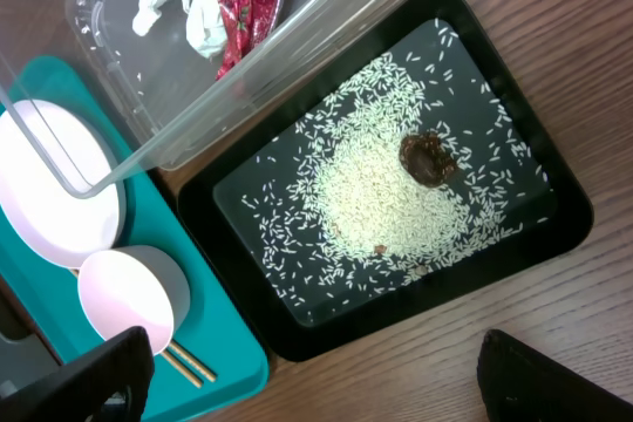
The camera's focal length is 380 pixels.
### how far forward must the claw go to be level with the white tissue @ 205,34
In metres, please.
0.244

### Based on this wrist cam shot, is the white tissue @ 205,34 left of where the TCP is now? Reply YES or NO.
YES

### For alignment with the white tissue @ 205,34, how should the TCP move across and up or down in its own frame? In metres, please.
left 0.083; up 0.073

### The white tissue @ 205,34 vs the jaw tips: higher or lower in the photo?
higher

